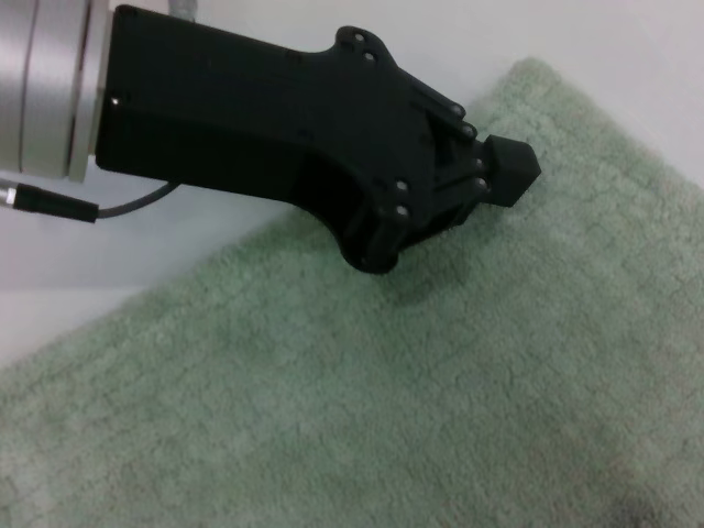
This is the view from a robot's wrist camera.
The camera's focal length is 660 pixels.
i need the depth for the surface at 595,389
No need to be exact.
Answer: 21 centimetres
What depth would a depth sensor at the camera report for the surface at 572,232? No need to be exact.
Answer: 24 centimetres
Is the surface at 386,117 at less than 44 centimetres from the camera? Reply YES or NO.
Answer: YES
